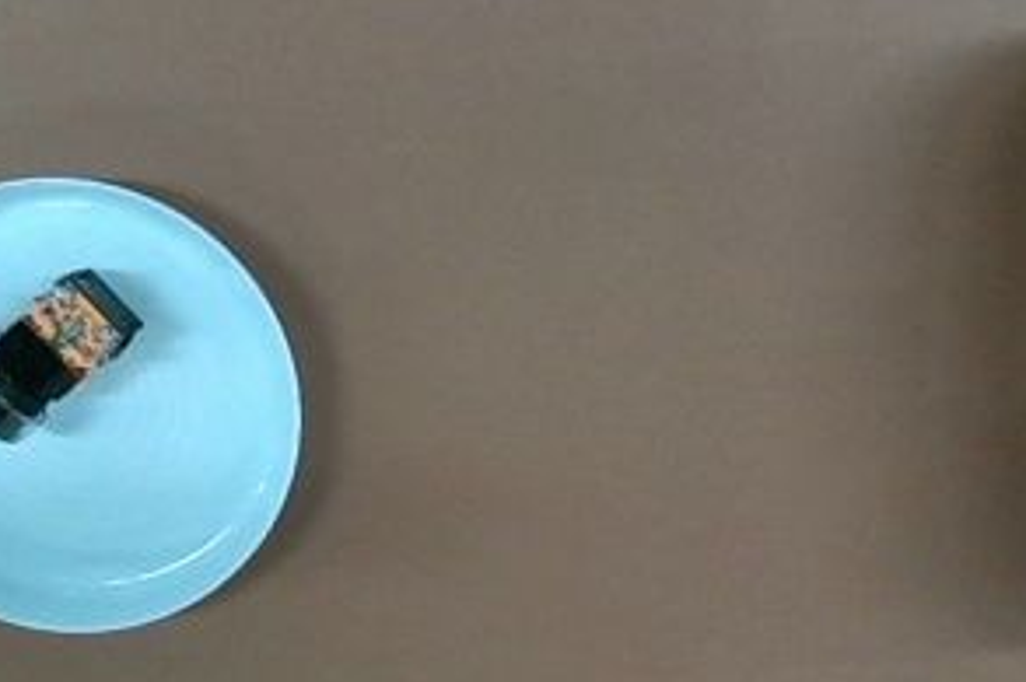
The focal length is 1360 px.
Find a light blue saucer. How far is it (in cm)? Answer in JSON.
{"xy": [99, 522], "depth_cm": 55.9}
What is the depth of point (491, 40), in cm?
52.8
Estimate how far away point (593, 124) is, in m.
0.53
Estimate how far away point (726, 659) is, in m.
0.57
